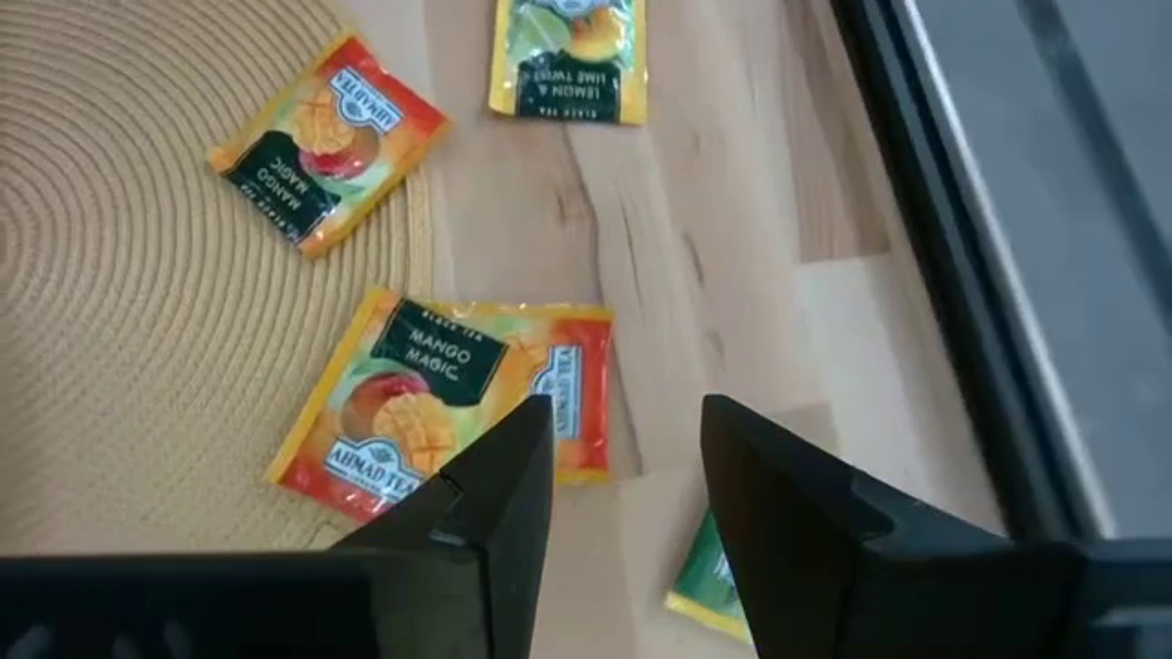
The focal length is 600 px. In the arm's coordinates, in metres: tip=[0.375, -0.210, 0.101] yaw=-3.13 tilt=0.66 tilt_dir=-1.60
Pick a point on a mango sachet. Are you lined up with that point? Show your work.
Mango sachet: at (449, 412)
Spot straight below the gripper: (603, 471)
Error right in the image: about -0.054 m
Error up in the image: about 0.019 m
Image right, in the arm's axes = (cos(yaw), sin(yaw)) = (cos(-3.13), sin(-3.13)) = (-1.000, -0.012)
Image up, in the arm's axes = (-sin(yaw), cos(yaw)) = (0.012, -1.000)
Move = error right * image right + error up * image up = -0.054 * (-1.000, -0.012) + 0.019 * (0.012, -1.000) = (0.054, -0.018) m
Goal = tip + move = (0.375, -0.210) + (0.054, -0.018) = (0.429, -0.228) m
Length of the move = sqrt(0.054^2 + (-0.018)^2) = 0.057 m
Lined up (within 0.02 m)? 0.057 >= 0.02, so no
